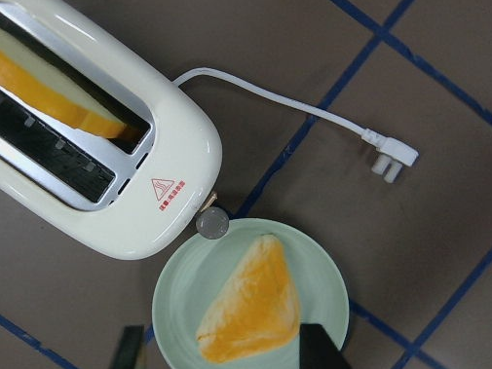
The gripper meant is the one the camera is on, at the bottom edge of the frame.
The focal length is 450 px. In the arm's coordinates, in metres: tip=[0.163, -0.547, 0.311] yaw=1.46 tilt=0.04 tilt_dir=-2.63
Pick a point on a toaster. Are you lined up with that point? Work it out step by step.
Toaster: at (120, 195)
Spot straight below the gripper: (207, 222)
Offset right in the image: about -0.063 m
Offset up in the image: about 0.042 m
Image right, in the arm's axes = (cos(yaw), sin(yaw)) = (cos(1.46), sin(1.46)) = (0.111, 0.994)
Image up, in the arm's axes = (-sin(yaw), cos(yaw)) = (-0.994, 0.111)
Move = offset right * image right + offset up * image up = -0.063 * (0.111, 0.994) + 0.042 * (-0.994, 0.111) = (-0.049, -0.058) m
Target = tip + move = (0.163, -0.547) + (-0.049, -0.058) = (0.114, -0.605) m
Length of the move = sqrt((-0.049)^2 + (-0.058)^2) = 0.076 m
Lined up (within 0.02 m)? 0.076 >= 0.02, so no
